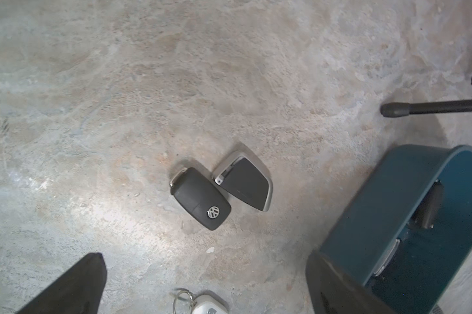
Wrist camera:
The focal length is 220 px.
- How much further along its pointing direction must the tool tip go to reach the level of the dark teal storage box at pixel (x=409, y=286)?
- 0.124 meters.
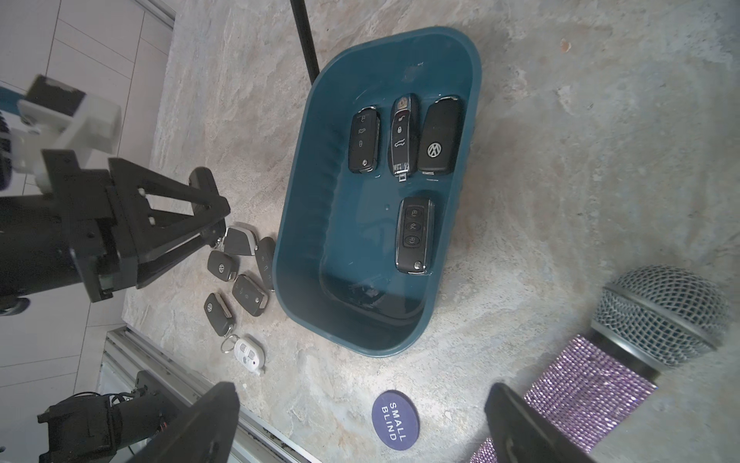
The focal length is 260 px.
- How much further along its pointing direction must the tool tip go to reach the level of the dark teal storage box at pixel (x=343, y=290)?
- 0.178 meters.
